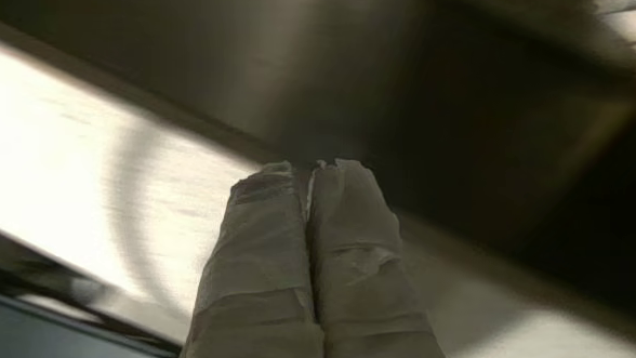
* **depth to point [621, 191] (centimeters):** 33.6
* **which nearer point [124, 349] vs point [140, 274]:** point [140, 274]
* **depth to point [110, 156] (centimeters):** 27.6
